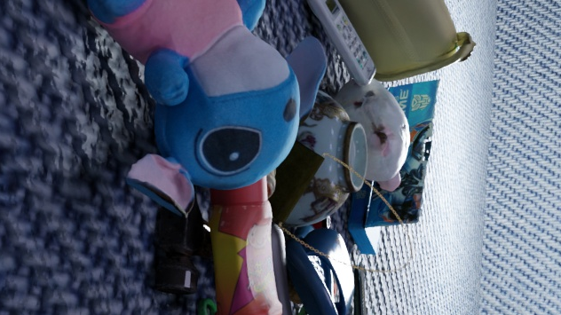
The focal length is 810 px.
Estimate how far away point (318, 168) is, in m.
0.807
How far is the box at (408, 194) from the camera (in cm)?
119.9
